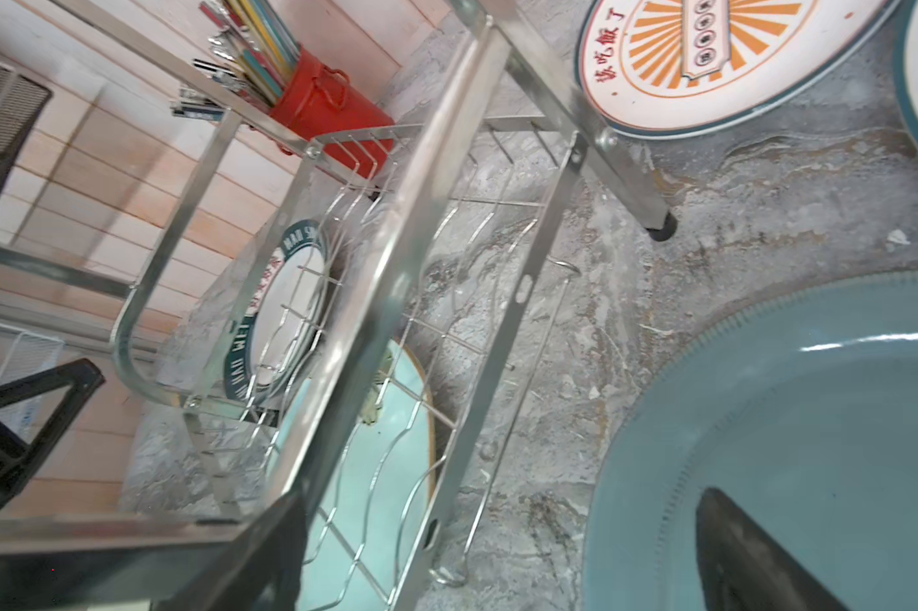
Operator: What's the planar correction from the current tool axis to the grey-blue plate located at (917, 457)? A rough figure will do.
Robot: right: 5 inches, down: 1 inch
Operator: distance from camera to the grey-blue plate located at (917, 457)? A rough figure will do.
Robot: 6 inches
